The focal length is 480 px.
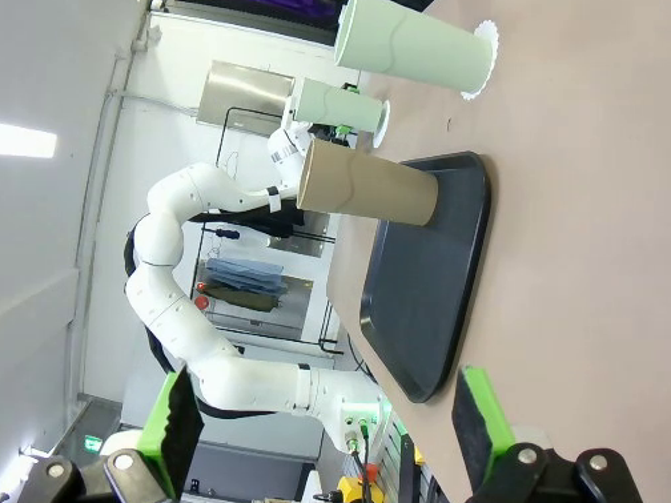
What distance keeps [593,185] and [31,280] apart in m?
3.53

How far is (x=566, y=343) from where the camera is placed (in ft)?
0.95

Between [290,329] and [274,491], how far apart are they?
1.83m

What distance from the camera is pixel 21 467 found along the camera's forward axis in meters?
2.93

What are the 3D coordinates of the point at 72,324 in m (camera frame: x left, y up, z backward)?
(2.369, -0.662, -3.894)

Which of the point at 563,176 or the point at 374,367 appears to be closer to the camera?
the point at 563,176

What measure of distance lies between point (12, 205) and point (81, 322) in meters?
1.80

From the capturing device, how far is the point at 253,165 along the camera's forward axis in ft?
13.96

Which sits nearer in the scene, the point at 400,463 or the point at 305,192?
the point at 305,192

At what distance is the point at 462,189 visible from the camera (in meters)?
0.48

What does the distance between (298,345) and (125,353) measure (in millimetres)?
1639

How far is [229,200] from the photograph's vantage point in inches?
42.53

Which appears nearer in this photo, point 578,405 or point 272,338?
point 578,405

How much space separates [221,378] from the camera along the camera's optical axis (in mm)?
897

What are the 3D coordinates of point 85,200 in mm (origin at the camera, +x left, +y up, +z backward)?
(2131, 436, -3744)

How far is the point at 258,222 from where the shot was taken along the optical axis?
13.132ft

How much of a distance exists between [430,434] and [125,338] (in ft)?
14.04

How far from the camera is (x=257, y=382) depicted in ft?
3.04

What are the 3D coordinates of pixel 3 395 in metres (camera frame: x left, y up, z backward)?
(2.260, -0.998, -2.655)

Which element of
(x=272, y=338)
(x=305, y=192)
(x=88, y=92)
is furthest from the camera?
(x=272, y=338)

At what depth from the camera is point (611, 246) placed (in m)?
0.26

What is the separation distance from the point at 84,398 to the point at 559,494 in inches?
195.97

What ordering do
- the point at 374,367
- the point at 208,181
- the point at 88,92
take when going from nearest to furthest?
the point at 374,367 < the point at 208,181 < the point at 88,92
